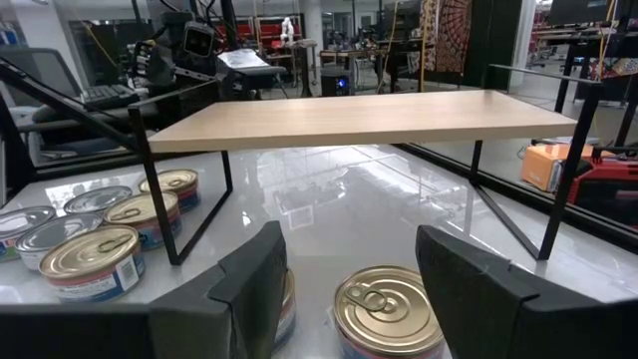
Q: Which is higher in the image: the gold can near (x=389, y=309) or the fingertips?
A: the fingertips
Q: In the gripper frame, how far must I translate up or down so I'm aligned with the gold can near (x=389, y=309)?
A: 11.7 cm down
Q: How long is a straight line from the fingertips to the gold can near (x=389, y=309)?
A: 15.5 cm
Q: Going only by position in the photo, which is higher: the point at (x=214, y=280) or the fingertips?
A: the fingertips
